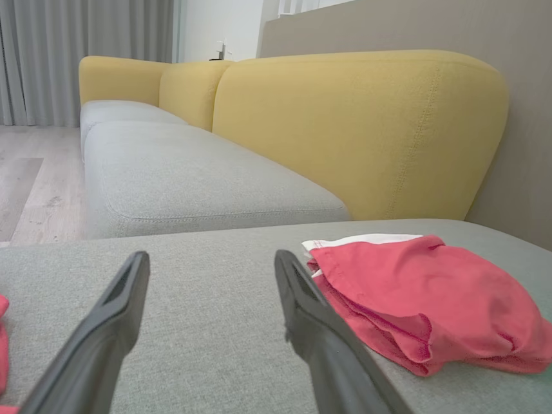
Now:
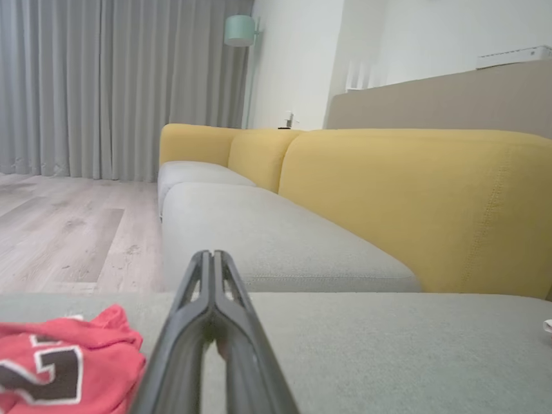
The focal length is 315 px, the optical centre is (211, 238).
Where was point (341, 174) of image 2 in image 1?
[274, 106]
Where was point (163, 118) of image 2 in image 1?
[81, 53]
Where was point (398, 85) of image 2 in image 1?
[331, 7]
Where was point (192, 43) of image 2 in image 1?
out of view
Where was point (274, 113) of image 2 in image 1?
[206, 44]
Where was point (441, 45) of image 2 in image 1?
out of view
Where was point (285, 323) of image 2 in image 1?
[206, 263]
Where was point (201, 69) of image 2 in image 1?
out of view
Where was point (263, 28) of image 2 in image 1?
out of view
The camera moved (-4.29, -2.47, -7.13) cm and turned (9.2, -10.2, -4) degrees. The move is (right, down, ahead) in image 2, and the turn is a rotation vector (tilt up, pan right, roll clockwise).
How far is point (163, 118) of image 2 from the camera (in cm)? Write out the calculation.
In image 1: (81, 53)
Lens distortion: small
Corrected for the turn = (81, 53) rotated by (-9.2, 10.2, 4) degrees = (160, 117)
Disparity in x = 160 - 163 = -3 px, too small to triangulate
Depth by eye ≈ 345.3 cm
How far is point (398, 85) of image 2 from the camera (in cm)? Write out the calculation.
In image 1: (331, 7)
Lens distortion: too large to triangulate
Depth by eye ≈ 130.6 cm
